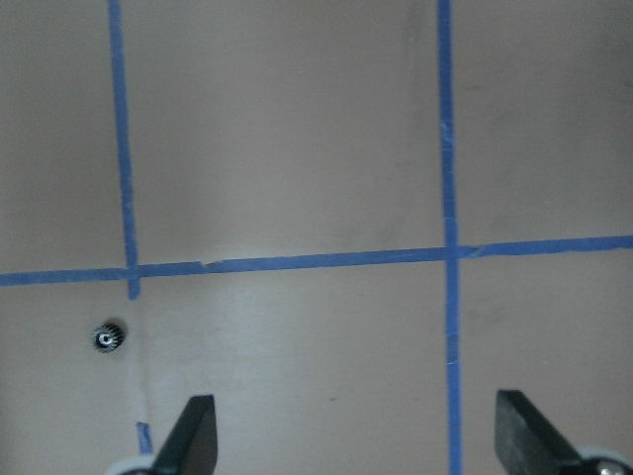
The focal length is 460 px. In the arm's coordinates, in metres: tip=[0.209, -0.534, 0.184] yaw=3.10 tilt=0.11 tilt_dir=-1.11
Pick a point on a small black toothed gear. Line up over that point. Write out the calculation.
Small black toothed gear: at (109, 336)
Going straight down, the gripper lands at: (349, 309)
Offset right in the picture ≈ -0.189 m
Offset up in the picture ≈ -0.020 m
Picture right, in the arm's axes = (cos(yaw), sin(yaw)) = (cos(3.10), sin(3.10)) = (-0.999, 0.042)
Picture up, in the arm's axes = (-sin(yaw), cos(yaw)) = (-0.042, -0.999)
Move = offset right · picture right + offset up · picture up = -0.189 · (-0.999, 0.042) + (-0.020) · (-0.042, -0.999) = (0.190, 0.012) m
Target = tip + move = (0.209, -0.534) + (0.190, 0.012) = (0.399, -0.522) m
Distance to move = √(0.190² + 0.012²) = 0.190 m
Lined up before moving (within 0.02 m)? 0.190 ≥ 0.02, so no
